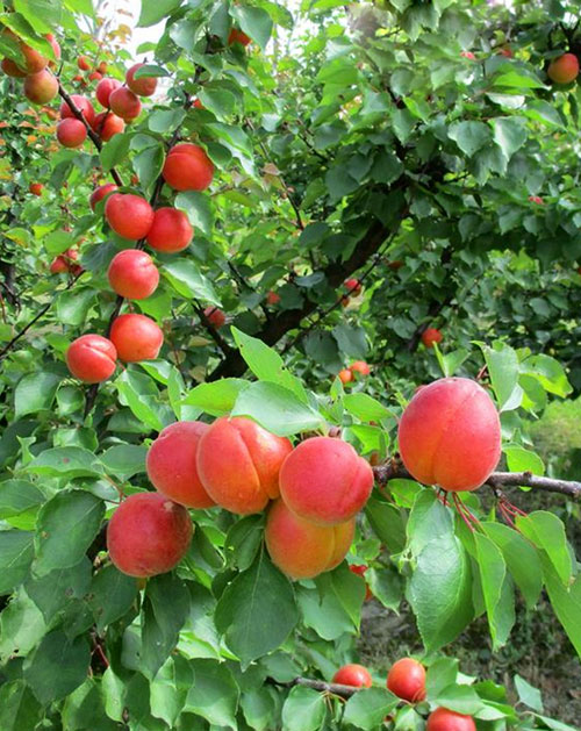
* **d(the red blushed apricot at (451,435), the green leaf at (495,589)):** 76mm
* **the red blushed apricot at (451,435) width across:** 50mm
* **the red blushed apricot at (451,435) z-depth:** 489mm
